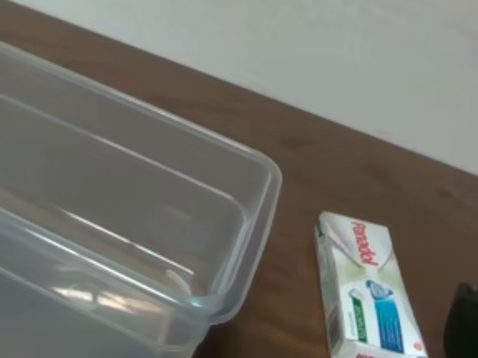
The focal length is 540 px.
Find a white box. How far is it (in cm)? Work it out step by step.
Pixel: (370, 295)
Edge pixels: (324, 303), (405, 292)
Span in the image = √((405 − 324)² + (303 − 292)²) = 82 px
Real span ≈ 5.2 cm
Depth = focal length × real span / span in the image = 540 × 5.2 / 82 = 34.2 cm
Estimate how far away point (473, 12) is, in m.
0.515
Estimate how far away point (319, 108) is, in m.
0.600
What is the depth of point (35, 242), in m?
0.214
